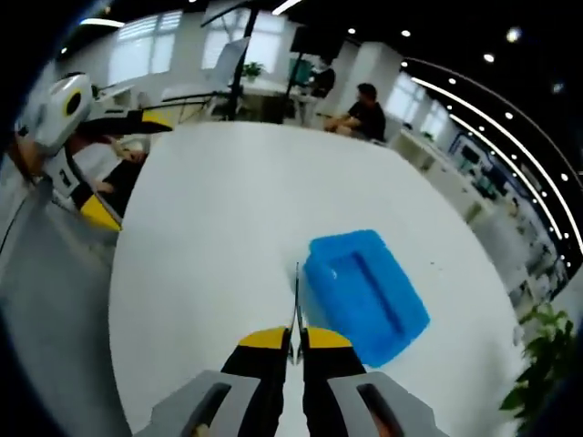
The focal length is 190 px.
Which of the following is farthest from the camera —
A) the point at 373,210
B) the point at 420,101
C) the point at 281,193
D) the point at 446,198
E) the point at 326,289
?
the point at 420,101

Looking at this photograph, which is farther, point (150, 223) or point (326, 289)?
point (150, 223)

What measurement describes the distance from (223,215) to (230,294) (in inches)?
5.41

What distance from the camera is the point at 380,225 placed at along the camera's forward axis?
15.90 inches

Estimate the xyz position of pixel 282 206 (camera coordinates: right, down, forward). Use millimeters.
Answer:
(-22, -46, 355)

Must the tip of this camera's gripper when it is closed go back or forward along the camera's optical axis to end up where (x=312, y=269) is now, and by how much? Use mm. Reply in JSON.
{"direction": "forward", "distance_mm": 120}

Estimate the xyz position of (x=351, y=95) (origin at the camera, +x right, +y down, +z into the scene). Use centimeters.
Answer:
(110.2, -264.3, 294.8)

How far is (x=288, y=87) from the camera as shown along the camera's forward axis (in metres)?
1.38

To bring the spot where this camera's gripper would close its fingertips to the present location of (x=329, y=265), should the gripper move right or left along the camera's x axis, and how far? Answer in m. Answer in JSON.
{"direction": "right", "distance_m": 0.049}

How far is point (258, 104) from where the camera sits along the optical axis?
6.946 ft

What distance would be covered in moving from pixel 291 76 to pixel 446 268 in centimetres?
175.2

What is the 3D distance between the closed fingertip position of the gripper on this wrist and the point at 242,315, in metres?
0.11

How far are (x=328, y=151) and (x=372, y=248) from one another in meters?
0.44

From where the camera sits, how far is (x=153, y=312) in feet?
0.56

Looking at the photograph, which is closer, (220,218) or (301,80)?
(220,218)

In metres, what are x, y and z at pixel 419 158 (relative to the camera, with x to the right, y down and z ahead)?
(2.225, -1.284, 2.732)

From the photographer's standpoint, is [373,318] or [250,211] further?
[250,211]

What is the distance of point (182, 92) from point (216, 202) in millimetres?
555

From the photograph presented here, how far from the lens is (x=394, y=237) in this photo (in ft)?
1.28

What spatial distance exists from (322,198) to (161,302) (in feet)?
1.15

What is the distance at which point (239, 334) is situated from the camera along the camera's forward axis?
0.623ft

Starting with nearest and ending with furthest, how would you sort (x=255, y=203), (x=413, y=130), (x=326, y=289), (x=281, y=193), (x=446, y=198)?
(x=326, y=289)
(x=255, y=203)
(x=281, y=193)
(x=446, y=198)
(x=413, y=130)

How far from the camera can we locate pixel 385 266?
0.882 feet

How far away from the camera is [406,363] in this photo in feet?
0.66

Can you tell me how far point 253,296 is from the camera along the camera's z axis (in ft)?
0.74

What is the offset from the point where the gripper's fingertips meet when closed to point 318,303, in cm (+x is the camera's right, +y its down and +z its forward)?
(2.8, 3.5, 11.8)

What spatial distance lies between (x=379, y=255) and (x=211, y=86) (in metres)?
0.78
